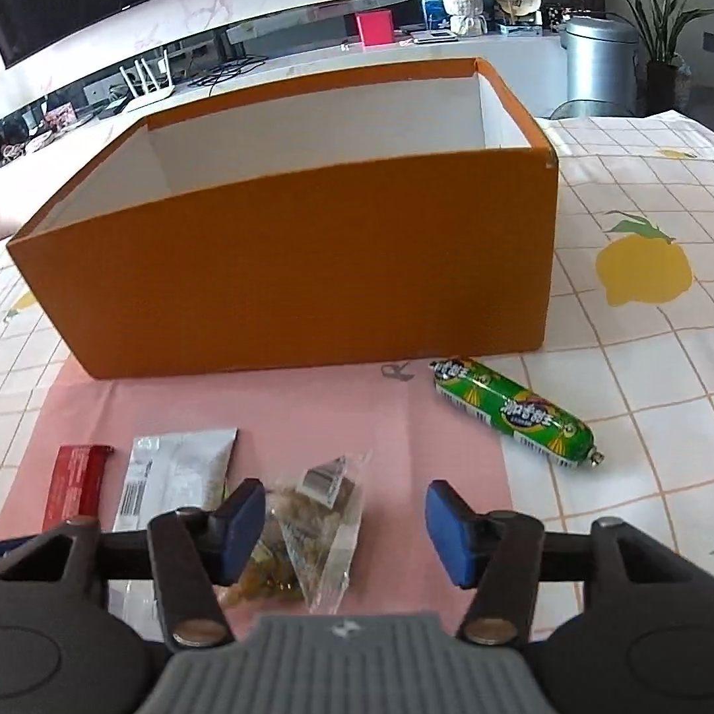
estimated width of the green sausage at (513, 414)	23 mm
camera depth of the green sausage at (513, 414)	213 mm
